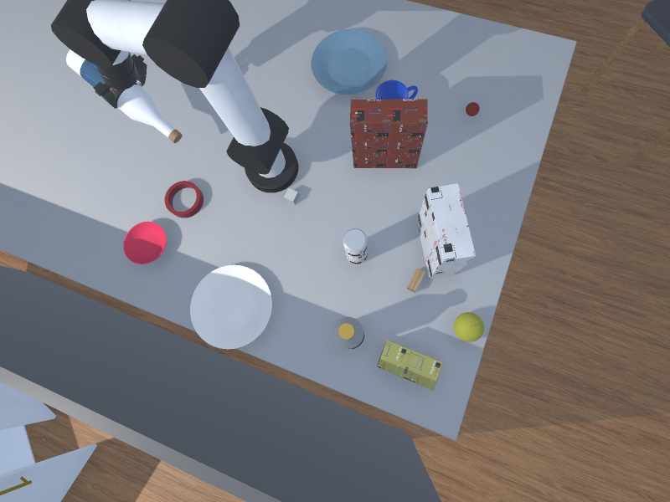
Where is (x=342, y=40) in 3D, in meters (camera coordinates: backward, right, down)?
(-1.143, 0.022, -0.593)

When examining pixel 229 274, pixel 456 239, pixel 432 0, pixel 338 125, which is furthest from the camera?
pixel 432 0

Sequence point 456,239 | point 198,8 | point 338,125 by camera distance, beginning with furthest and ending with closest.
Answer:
point 338,125 → point 456,239 → point 198,8

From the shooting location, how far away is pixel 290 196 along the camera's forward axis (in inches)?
40.35

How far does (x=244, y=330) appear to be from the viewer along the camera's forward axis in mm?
973

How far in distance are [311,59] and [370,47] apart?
0.168m

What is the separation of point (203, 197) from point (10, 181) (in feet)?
1.863

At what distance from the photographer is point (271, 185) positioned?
3.375 ft

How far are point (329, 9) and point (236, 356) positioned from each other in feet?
4.365

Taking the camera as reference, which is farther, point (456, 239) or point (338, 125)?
point (338, 125)

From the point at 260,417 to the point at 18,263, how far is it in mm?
1655

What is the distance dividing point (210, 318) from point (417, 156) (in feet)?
2.092

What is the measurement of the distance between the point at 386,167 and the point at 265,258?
386 mm

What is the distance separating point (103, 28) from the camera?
0.684 m

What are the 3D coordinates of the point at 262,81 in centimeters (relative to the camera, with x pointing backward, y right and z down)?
(-114.7, -20.5, -47.9)

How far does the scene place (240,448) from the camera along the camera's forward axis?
28.22 inches

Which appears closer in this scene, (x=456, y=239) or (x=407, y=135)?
(x=456, y=239)

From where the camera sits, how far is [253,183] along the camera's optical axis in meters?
1.038

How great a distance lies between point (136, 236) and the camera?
1051mm

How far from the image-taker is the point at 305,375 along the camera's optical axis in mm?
943

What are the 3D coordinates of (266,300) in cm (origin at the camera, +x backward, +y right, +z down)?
(-97.6, -16.4, 12.0)

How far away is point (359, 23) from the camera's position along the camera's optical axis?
116.7cm
